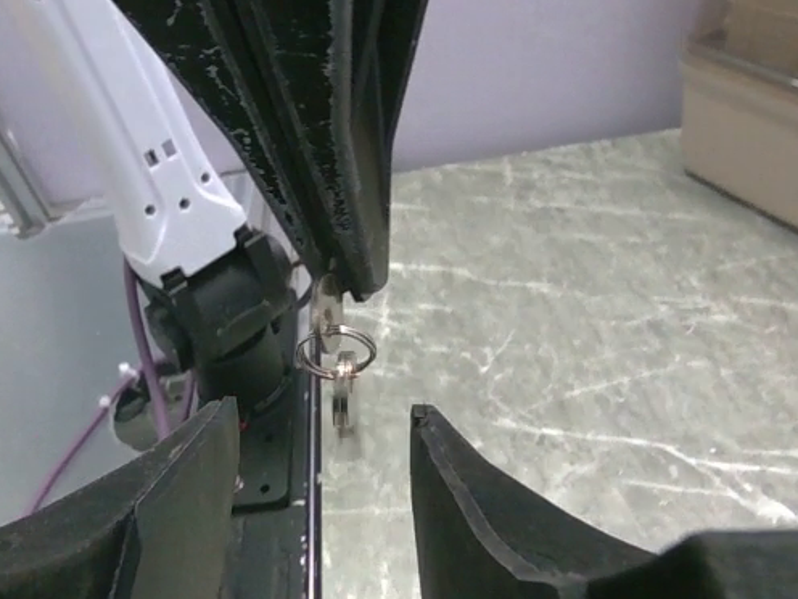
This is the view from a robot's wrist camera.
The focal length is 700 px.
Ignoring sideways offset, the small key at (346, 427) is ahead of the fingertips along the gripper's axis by 17.3cm.
